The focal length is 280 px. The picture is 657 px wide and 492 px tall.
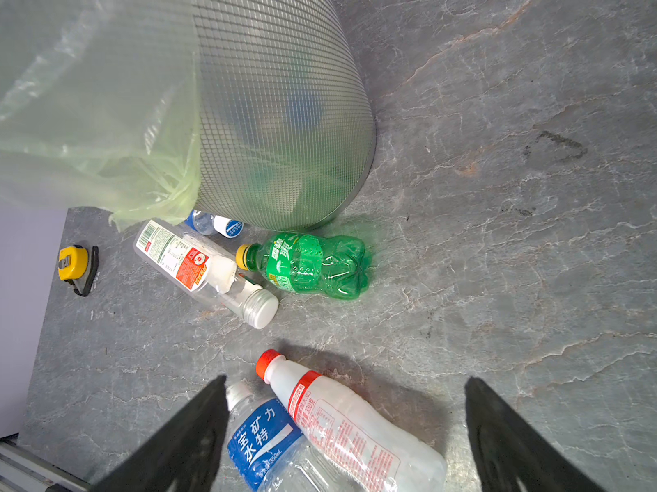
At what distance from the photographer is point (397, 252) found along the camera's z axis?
298 millimetres

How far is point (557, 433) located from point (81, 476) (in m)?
0.65

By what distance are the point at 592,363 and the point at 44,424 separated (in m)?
0.81

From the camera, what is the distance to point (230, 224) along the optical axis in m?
0.36

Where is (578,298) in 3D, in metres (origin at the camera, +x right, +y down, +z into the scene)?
(0.213, 0.042, 0.224)

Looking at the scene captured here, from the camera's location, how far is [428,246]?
0.28 meters

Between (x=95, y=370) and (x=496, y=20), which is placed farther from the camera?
(x=95, y=370)

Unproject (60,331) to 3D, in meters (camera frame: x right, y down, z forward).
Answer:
(-0.505, 0.150, 0.557)

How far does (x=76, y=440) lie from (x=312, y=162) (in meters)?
0.59

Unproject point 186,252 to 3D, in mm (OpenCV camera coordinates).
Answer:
(-172, 7, 347)

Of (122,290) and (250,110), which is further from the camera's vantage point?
(122,290)

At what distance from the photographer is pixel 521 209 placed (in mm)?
252

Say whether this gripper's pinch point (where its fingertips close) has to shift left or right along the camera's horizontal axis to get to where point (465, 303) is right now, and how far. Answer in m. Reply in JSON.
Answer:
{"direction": "right", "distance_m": 0.122}

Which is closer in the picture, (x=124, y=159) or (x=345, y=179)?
(x=124, y=159)

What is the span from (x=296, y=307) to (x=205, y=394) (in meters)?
0.25

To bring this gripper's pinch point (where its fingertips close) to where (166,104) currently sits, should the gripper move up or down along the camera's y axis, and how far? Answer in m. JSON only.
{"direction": "up", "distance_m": 0.107}

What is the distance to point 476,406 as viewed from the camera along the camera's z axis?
0.09 meters

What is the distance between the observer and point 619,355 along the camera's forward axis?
20.8 centimetres

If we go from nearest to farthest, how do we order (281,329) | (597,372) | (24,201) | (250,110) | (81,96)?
(81,96), (24,201), (250,110), (597,372), (281,329)

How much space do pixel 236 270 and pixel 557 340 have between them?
1.181 feet

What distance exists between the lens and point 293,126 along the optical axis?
0.21 metres

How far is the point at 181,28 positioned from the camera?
0.369 ft

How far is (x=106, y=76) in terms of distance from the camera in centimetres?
10.4

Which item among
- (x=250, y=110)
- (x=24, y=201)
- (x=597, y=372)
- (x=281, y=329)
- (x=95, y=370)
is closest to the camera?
(x=24, y=201)

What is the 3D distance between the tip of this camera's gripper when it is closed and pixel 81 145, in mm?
138

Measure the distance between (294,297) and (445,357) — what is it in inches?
7.10

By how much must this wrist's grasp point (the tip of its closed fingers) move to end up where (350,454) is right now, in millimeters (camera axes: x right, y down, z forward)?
(8, 111, 135)
